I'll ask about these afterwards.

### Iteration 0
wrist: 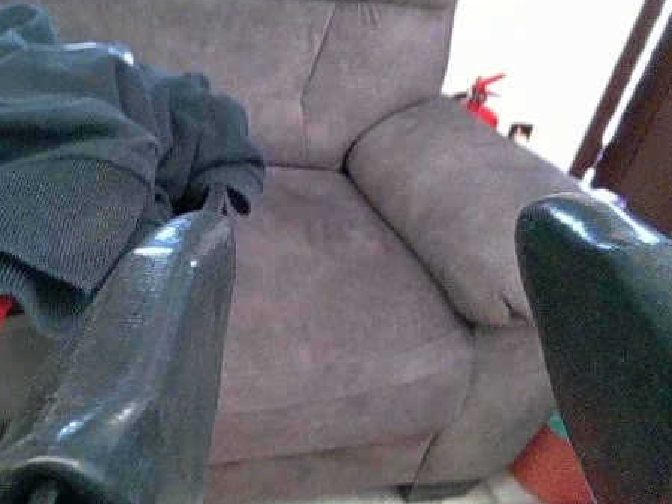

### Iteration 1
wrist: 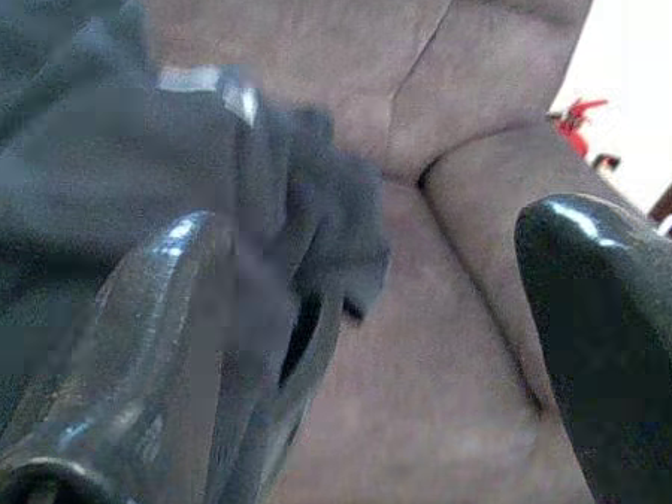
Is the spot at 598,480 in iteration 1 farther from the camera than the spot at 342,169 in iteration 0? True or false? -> false
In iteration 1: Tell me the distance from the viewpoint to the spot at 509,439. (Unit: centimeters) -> 74.4 cm

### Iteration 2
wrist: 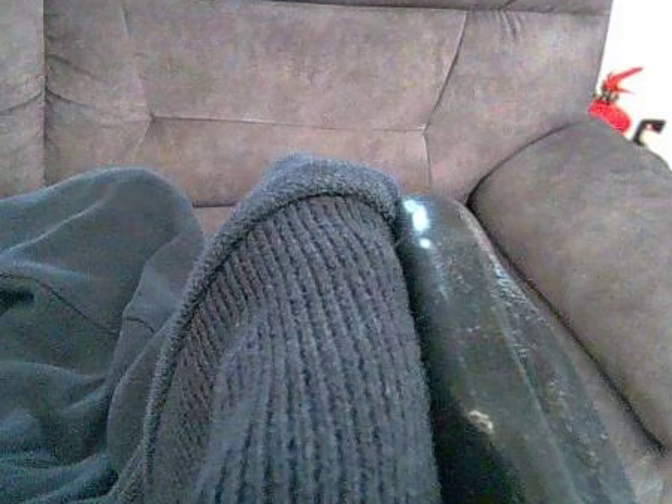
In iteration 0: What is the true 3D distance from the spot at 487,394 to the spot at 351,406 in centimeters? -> 23.0 cm
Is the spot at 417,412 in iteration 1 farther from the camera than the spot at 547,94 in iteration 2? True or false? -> false
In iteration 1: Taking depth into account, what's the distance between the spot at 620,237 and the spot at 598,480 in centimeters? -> 3.2 cm
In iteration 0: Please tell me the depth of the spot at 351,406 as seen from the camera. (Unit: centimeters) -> 79.5 cm
